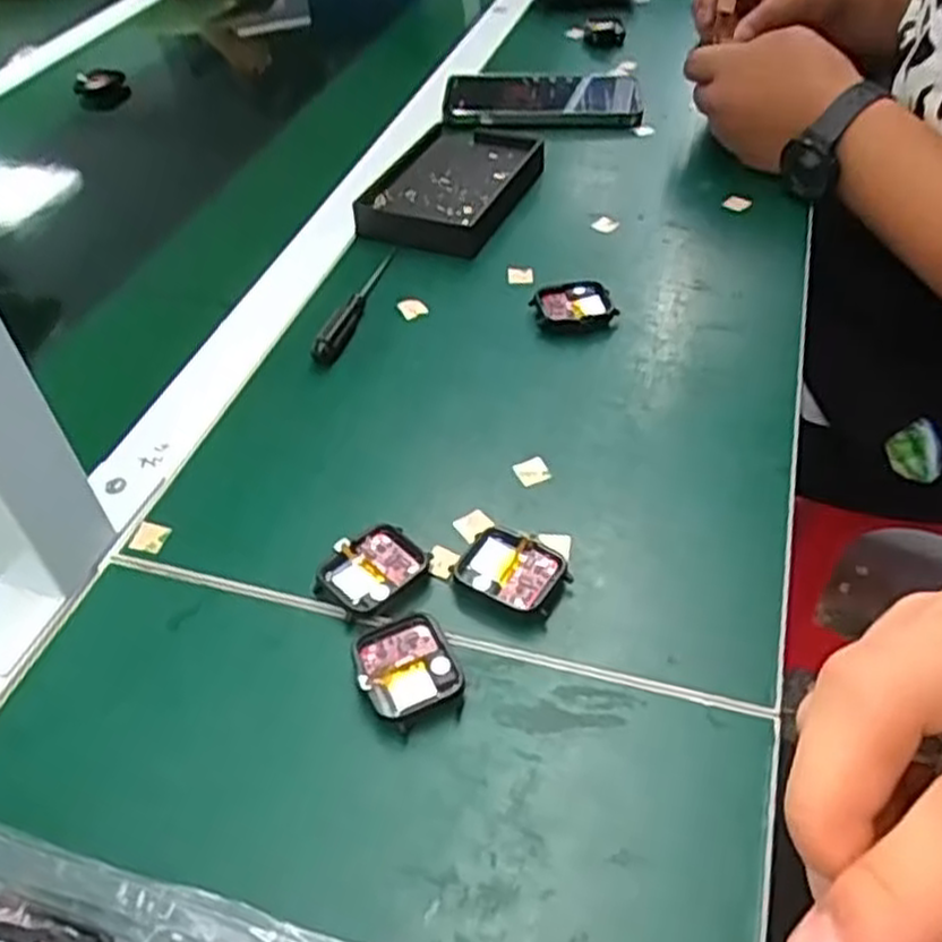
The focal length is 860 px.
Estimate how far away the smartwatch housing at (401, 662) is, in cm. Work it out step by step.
Edge pixels: (377, 627), (421, 715)
True size parallel to the image plane ≈ 3.9 cm
Size in the image = √((421 - 377)² + (715 - 627)²) = 98 px
Distance = focal length × true size / size in the image = 860 × 3.9 / 98 = 34.2 cm
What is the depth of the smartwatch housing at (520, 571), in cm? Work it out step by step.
Edge pixels: (467, 550), (561, 595)
True size parallel to the image plane ≈ 4.6 cm
Size in the image = √((561 - 467)² + (595 - 550)²) = 104 px
Distance = focal length × true size / size in the image = 860 × 4.6 / 104 = 38.0 cm
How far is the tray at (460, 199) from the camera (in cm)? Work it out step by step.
Edge pixels: (364, 192), (528, 191)
True size parallel to the image plane ≈ 11.8 cm
Size in the image = √((528 - 364)² + (192 - 191)²) = 164 px
Distance = focal length × true size / size in the image = 860 × 11.8 / 164 = 61.9 cm
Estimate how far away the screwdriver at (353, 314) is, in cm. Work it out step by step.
Edge pixels: (392, 250), (316, 364)
True size parallel to the image plane ≈ 8.6 cm
Size in the image = √((392 - 316)² + (364 - 250)²) = 137 px
Distance = focal length × true size / size in the image = 860 × 8.6 / 137 = 54.0 cm
